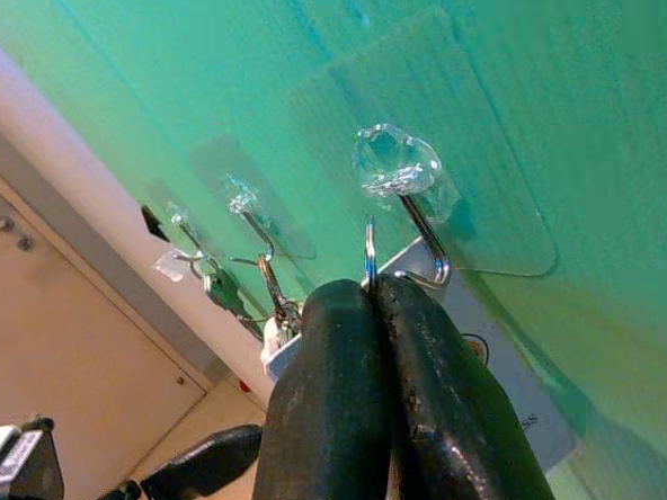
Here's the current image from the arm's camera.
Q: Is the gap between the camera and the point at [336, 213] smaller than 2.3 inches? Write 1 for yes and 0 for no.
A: 0
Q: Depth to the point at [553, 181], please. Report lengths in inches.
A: about 3.1 inches
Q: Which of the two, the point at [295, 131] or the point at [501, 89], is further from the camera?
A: the point at [295, 131]
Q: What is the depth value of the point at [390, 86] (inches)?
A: about 3.5 inches
